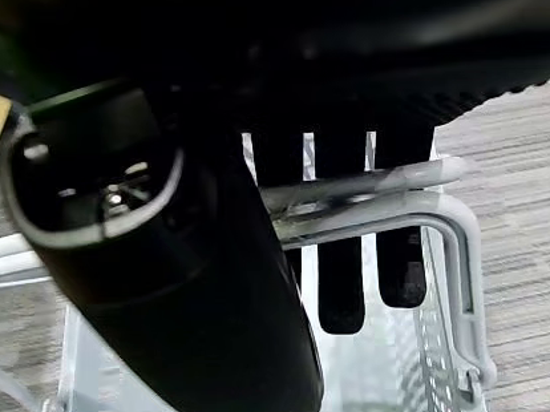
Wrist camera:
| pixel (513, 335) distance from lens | 0.639 m |
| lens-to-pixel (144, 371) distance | 0.073 m |
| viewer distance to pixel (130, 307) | 0.062 m |
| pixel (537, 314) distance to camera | 0.660 m |
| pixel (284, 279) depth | 0.079 m |
